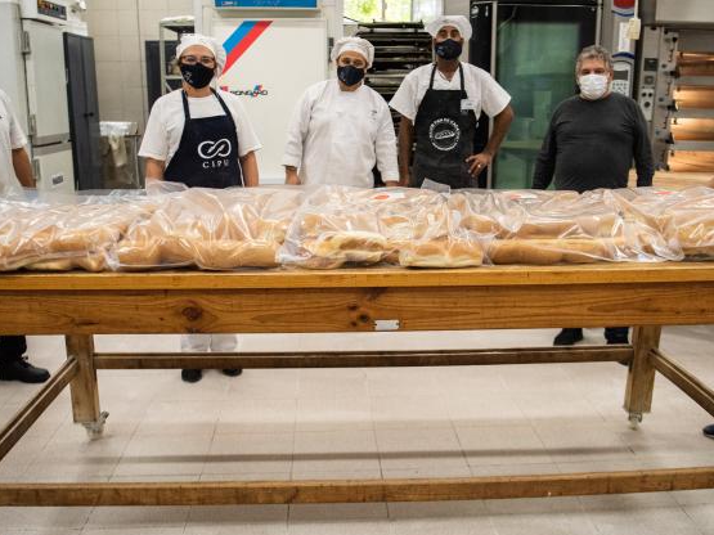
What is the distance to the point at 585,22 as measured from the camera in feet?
14.5

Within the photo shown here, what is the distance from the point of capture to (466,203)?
191 cm

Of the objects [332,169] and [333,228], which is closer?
[333,228]

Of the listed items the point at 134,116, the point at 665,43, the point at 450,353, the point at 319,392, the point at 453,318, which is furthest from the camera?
the point at 134,116

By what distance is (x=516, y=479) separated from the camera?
1.75m

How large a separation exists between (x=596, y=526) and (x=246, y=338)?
2264mm

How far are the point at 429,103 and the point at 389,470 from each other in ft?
6.54

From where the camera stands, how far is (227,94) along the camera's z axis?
3.20m

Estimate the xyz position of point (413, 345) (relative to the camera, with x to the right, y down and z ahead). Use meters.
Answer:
(0.30, 0.41, 3.65)

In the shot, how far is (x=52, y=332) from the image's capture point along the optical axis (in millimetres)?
1628

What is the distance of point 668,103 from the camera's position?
4.44m

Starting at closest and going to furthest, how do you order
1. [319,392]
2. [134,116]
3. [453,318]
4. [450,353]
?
1. [453,318]
2. [450,353]
3. [319,392]
4. [134,116]

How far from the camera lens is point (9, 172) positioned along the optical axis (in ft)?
10.3

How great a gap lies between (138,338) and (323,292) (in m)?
2.54

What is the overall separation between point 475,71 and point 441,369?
159 cm

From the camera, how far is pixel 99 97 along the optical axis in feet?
26.2

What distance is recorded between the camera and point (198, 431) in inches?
105

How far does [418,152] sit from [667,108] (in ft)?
6.29

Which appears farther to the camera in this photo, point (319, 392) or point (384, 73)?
point (384, 73)

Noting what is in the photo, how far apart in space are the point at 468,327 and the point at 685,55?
4.08 meters

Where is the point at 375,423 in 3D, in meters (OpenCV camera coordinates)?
(0.07, 0.62, 2.72)

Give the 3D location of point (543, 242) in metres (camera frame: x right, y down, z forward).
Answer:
(0.46, -0.06, 1.66)

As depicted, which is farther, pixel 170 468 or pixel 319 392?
pixel 319 392
